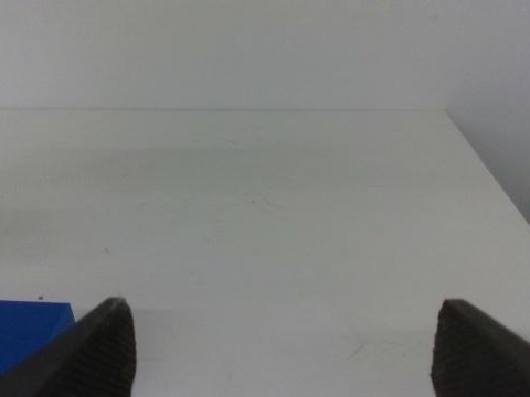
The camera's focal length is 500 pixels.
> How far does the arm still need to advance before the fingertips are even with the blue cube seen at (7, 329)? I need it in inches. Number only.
4.3
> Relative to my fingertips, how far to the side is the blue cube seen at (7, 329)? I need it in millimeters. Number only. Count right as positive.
-131
